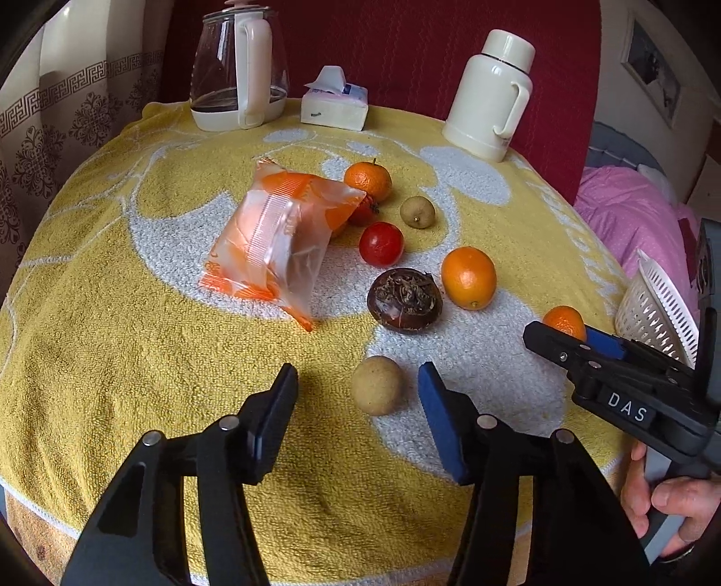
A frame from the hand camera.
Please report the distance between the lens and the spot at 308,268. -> 137 millimeters
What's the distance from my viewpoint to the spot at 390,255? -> 173 millimeters
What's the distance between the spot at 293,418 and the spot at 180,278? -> 112 millimeters
